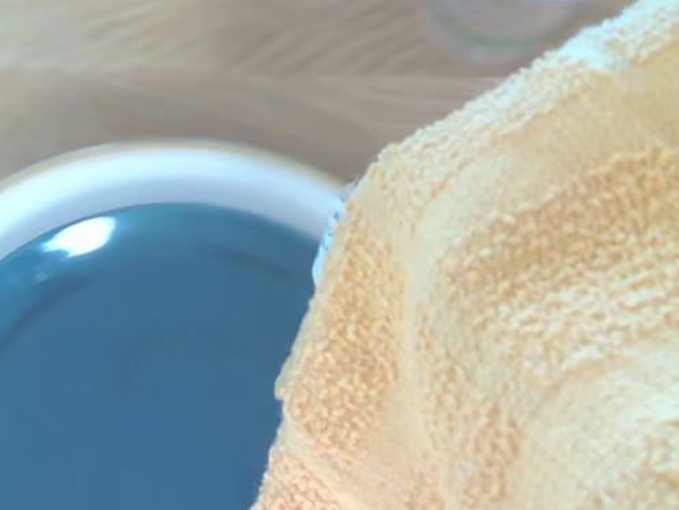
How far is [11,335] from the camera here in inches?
12.58

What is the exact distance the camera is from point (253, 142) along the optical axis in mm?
343

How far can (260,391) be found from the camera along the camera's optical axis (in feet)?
1.061

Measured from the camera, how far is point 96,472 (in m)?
0.315

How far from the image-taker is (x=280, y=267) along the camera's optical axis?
0.332m

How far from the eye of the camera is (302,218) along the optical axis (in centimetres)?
33.4

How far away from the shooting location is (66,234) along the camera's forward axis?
0.326 metres

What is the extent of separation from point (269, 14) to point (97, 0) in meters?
0.072

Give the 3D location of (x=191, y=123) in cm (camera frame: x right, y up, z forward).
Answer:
(-6.1, 5.4, 34.3)

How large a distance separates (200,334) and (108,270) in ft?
0.146

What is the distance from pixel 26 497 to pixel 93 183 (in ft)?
0.401

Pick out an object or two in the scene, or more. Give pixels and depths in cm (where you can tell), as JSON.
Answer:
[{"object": "towel", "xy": [556, 326]}, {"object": "blue plate", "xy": [105, 397], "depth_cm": 32.0}]

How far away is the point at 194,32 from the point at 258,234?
0.299ft

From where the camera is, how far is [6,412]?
1.038ft

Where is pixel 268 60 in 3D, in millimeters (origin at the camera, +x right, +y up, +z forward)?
(-30, 82, 349)
